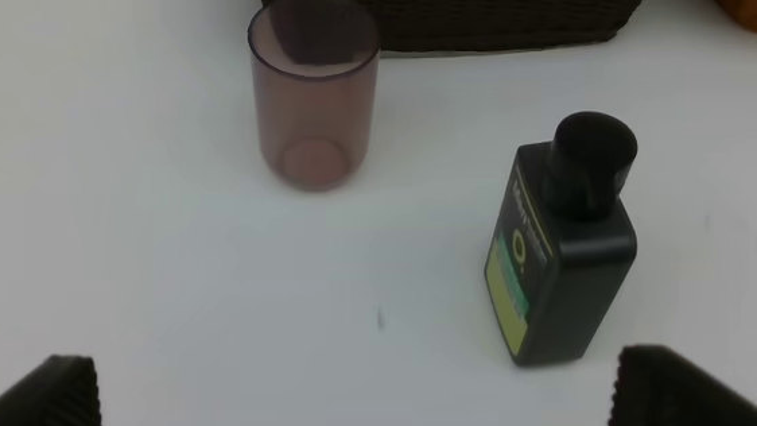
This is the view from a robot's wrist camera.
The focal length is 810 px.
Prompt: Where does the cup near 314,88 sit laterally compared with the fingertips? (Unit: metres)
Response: Roughly 0.011 metres to the left for the cup near 314,88.

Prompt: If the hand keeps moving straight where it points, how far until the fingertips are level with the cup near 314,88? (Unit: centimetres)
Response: The cup near 314,88: 28.6 centimetres.

